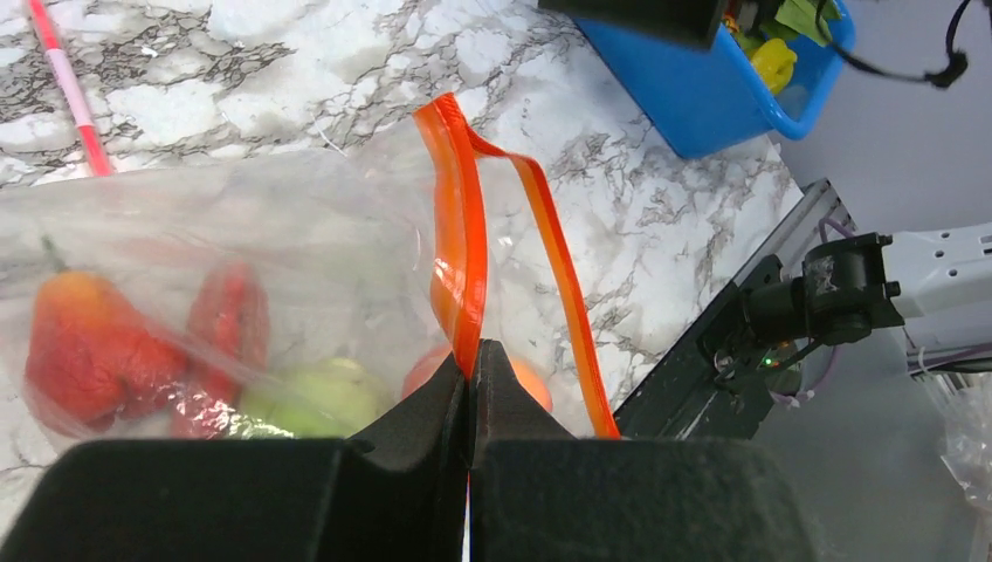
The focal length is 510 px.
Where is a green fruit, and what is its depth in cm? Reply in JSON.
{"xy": [329, 398], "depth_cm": 31.6}
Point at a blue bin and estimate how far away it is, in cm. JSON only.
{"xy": [708, 102], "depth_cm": 49.9}
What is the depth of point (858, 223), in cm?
73.3
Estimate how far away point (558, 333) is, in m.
0.424
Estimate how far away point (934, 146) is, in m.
0.629
